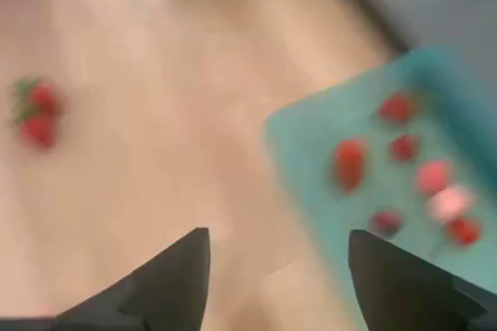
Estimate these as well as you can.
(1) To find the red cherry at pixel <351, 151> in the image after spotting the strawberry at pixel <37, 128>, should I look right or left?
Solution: Right.
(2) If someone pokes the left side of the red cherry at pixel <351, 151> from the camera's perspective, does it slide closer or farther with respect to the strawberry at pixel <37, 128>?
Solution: Farther.
